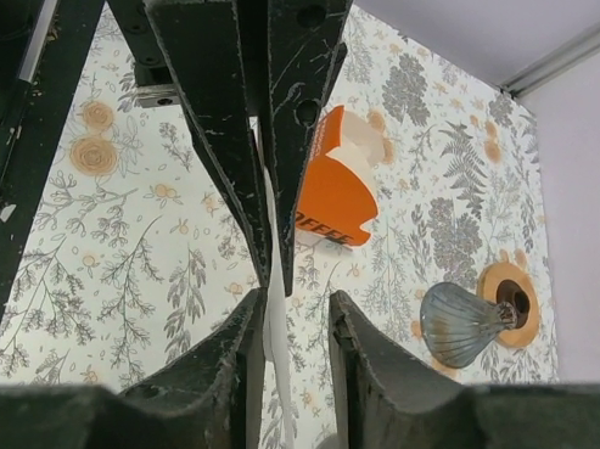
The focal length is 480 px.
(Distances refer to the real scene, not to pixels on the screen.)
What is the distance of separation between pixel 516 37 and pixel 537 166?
21.7cm

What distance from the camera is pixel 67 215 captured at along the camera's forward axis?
0.40 m

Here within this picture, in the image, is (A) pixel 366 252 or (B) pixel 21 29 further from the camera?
(A) pixel 366 252

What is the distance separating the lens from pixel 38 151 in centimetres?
41.0

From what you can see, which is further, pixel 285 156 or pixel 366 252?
pixel 366 252

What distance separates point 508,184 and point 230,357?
0.75 meters

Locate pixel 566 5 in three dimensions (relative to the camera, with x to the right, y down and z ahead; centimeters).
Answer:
(40.7, -33.4, 73.2)

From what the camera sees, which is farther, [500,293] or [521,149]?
[521,149]

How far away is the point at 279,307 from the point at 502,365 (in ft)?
1.77

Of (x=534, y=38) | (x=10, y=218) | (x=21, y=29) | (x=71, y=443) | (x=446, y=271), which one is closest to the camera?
(x=71, y=443)

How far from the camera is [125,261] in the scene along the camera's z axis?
41.5 centimetres

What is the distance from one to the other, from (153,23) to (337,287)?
431 millimetres

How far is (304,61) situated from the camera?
0.13m

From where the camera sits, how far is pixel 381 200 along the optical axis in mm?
598

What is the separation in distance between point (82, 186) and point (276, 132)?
32.0 centimetres

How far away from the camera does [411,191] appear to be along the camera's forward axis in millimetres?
631

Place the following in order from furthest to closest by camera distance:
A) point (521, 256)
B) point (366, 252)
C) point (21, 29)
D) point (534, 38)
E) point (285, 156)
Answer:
point (534, 38) → point (521, 256) → point (366, 252) → point (21, 29) → point (285, 156)

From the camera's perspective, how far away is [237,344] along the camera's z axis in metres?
0.10

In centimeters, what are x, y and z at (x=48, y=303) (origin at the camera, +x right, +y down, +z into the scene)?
(-19.9, 6.3, 37.4)

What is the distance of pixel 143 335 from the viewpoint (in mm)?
403

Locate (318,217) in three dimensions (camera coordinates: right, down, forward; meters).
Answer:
(0.019, -0.007, 0.485)

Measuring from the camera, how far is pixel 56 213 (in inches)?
15.64

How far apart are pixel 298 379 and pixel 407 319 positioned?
165 millimetres
